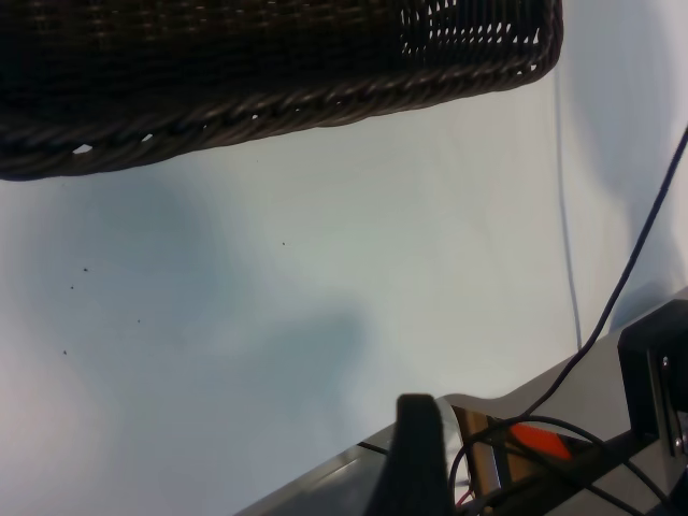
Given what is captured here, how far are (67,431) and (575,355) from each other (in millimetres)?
353

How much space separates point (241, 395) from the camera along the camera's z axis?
28.9 centimetres

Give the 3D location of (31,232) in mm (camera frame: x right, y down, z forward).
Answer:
(-133, -5, 234)

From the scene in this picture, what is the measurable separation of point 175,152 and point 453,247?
0.710 ft

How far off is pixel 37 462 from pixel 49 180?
0.121 meters

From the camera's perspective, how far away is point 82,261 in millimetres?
245

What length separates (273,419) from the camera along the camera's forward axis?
0.984 ft

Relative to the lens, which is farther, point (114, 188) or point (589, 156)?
point (589, 156)

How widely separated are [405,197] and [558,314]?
0.169 meters

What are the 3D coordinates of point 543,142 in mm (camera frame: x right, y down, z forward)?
(139, -73, 402)

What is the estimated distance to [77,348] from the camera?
24.6 cm

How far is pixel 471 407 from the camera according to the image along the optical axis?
1.242ft

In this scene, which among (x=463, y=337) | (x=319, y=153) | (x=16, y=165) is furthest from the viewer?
(x=463, y=337)

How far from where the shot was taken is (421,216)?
34.7 centimetres

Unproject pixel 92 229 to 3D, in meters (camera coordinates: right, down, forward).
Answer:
(-0.113, -0.006, 0.246)

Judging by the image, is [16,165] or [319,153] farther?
[319,153]

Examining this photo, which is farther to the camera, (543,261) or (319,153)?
(543,261)

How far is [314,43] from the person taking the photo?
28.6cm

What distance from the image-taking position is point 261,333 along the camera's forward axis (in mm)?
293

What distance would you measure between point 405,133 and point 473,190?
0.216ft

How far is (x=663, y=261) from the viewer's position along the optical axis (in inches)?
19.27

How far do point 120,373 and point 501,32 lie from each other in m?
0.247

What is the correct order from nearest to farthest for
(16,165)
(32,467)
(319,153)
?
(16,165)
(32,467)
(319,153)
